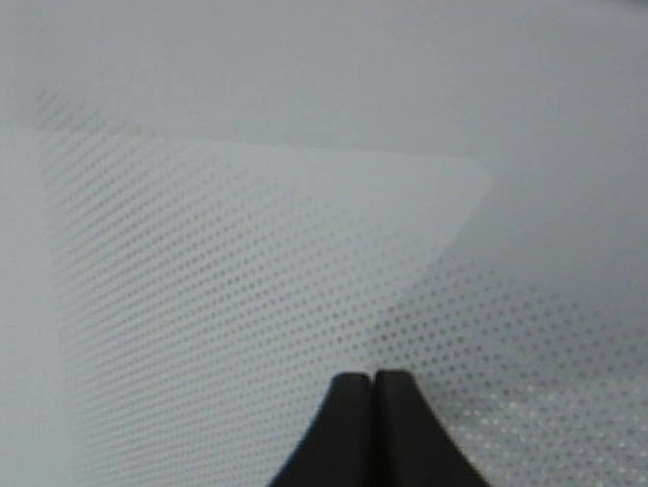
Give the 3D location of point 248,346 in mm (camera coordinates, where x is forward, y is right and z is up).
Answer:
(139, -15, -20)

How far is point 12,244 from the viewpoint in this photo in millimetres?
161

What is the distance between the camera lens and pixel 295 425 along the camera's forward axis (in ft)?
0.463

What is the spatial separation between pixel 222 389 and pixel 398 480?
0.070 meters

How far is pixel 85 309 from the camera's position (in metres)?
0.159

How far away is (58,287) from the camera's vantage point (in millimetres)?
161

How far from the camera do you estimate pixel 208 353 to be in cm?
14.5

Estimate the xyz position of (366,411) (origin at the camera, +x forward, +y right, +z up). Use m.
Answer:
(0.102, 0.006, -0.024)

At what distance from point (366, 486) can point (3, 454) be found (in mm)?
146

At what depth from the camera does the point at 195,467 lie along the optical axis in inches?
6.39

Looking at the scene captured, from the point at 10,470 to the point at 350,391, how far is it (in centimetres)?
13.5

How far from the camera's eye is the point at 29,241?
15.9 centimetres

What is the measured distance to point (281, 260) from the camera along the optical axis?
0.127m

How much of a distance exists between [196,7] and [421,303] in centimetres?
6.0

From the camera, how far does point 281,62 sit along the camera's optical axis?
0.113 m

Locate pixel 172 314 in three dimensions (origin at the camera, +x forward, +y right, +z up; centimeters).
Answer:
(14.6, -3.1, -1.4)
